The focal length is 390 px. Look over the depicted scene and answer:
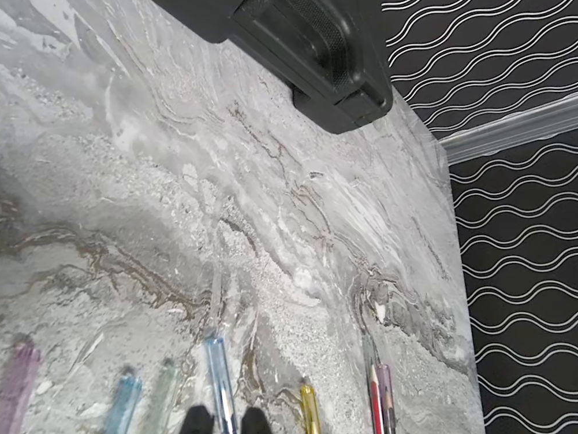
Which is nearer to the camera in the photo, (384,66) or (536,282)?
(384,66)

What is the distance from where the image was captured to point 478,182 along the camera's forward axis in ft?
2.44

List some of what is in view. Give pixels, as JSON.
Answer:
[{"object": "clear cover", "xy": [217, 362]}]

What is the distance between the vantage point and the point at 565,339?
597 mm

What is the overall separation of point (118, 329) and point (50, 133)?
0.296ft

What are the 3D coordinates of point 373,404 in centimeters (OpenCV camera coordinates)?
(6.7, 14.7, 34.0)

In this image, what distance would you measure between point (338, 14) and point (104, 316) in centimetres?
26.0

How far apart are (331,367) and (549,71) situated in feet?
1.80

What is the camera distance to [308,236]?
32.1cm

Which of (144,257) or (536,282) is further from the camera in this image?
(536,282)

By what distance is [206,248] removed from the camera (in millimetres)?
227

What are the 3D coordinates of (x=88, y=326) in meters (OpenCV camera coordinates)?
(-0.089, 0.045, 0.160)

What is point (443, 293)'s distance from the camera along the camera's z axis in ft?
1.83

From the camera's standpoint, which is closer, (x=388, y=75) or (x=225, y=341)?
(x=225, y=341)

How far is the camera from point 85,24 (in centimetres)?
18.8

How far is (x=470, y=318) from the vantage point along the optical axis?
0.68 m

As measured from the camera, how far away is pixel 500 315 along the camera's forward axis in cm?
65.4

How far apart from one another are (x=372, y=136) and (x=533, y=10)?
256 millimetres
